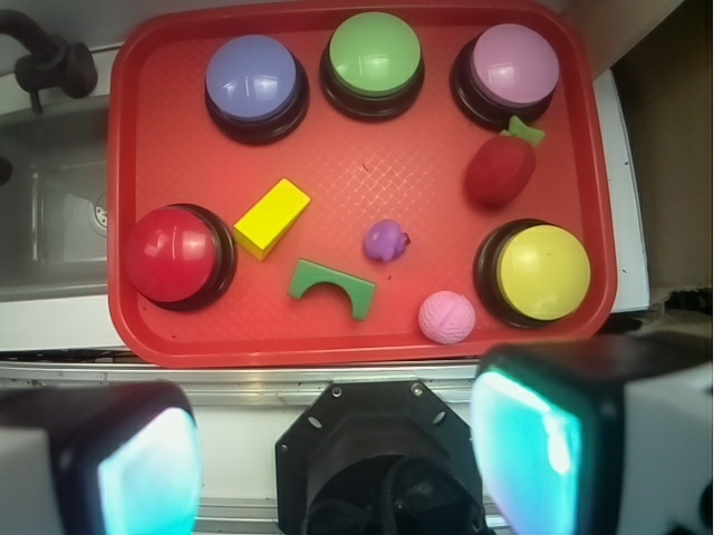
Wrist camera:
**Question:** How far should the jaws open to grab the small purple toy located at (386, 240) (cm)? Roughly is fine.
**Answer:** I'd put it at 3 centimeters.

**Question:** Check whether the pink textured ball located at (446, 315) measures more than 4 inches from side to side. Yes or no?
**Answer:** No.

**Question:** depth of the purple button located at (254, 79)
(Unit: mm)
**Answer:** It's 273 millimeters away.

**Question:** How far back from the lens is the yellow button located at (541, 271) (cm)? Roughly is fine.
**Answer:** I'd say 26 centimeters.

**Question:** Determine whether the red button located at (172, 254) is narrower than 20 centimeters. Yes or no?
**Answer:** Yes.

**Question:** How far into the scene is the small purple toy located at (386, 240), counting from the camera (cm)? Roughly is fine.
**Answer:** Maybe 28 centimeters.

